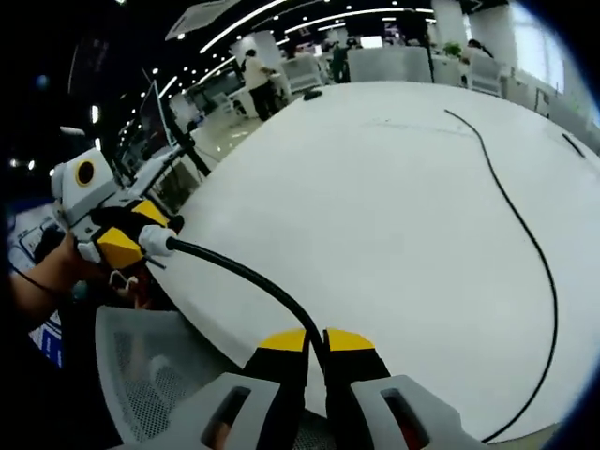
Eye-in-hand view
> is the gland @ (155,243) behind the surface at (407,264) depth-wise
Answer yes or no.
No.
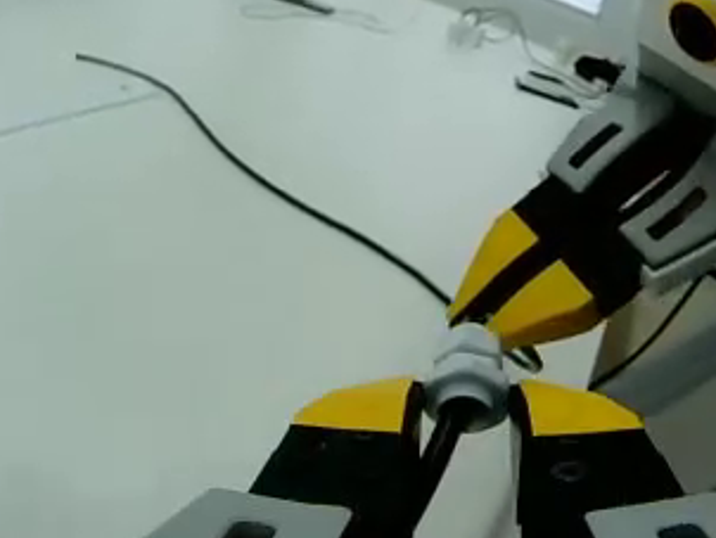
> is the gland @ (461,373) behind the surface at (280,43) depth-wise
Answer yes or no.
No.
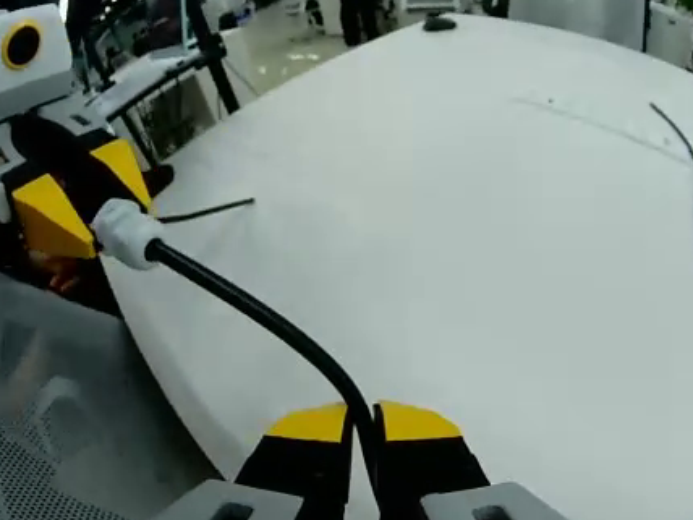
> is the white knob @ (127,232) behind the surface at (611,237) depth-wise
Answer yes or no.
No.
